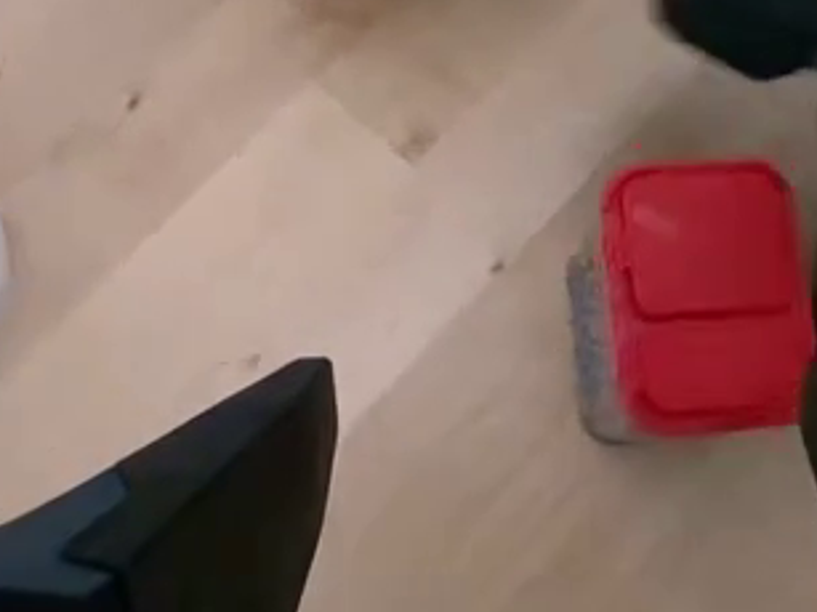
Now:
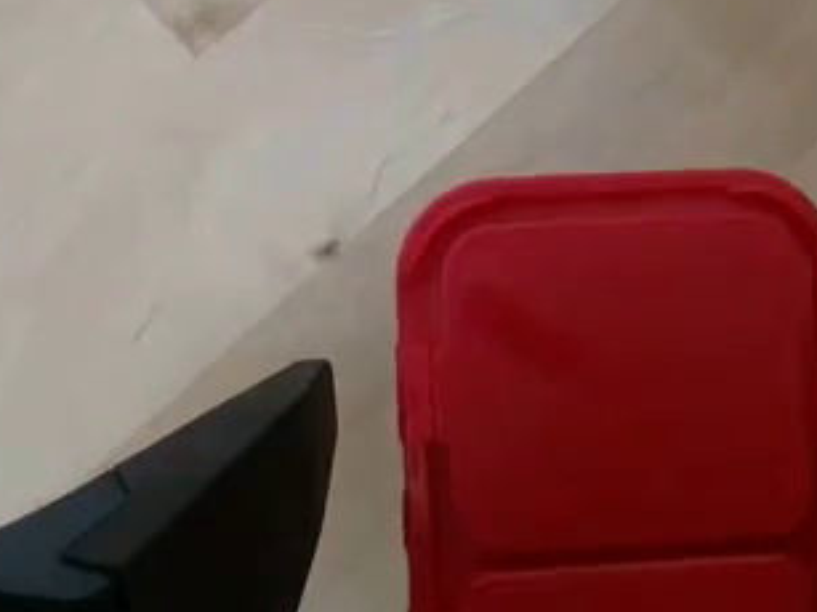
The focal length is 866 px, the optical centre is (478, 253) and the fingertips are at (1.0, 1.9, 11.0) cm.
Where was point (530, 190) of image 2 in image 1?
[665, 164]
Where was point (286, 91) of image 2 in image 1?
[464, 178]
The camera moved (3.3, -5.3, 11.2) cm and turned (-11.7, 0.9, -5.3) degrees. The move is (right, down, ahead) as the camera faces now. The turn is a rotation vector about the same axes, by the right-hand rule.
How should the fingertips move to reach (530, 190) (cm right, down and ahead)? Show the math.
Match in image 1: (665, 164)
Lens distortion: small
With the camera's turn undone = (665, 164) rotated by (11.7, -0.9, 5.3) degrees = (674, -2)
Parallax in y = -2 − 190 = -192 px
Pixels from centre = -2 − 253 = -255 px
Depth = (focal length × move down − pixels from centre × move ahead) ÷ parallax = (866 × (-5.3) − (-255) × 11.2) ÷ (-192) = (-4589.8 − (-2856)) ÷ (-192) = -1733.8 ÷ (-192) = 9.0 cm
Right of the camera = (x − centre x) × depth ÷ focal length = (530 − 478) × 9.0 ÷ 866 = 0.5 cm
Down from the camera = (y − centre y) × depth ÷ focal length = (190 − 253) × 9.0 ÷ 866 = -0.7 cm
Offset = (right, down, depth) − fingertips = (0.5, -0.7, 9.0) − (1.0, 1.9, 11.0) = (-0.5, -2.6, -2.0) cm
If I closed now, would that point be between the fingertips? no
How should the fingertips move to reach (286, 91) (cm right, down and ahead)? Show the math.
Match in image 1: (464, 178)
Lens distortion: small
With the camera's turn undone = (464, 178) rotated by (11.7, -0.9, 5.3) degrees = (465, -7)
Parallax in x = 465 − 286 = 179 px
Pixels from centre = 465 − 478 = -13 px
Depth = (focal length × move right − pixels from centre × move ahead) ÷ parallax = (866 × 3.3 − (-13) × 11.2) ÷ 179 = (2857.8 − (-145.6)) ÷ 179 = 3003.4 ÷ 179 = 16.8 cm
Right of the camera = (x − centre x) × depth ÷ focal length = (286 − 478) × 16.8 ÷ 866 = -3.7 cm
Down from the camera = (y − centre y) × depth ÷ focal length = (91 − 253) × 16.8 ÷ 866 = -3.1 cm
Offset = (right, down, depth) − fingertips = (-3.7, -3.1, 16.8) − (1.0, 1.9, 11.0) = (-4.7, -5.0, 5.8) cm
If I closed now, would that point be between the fingertips? no
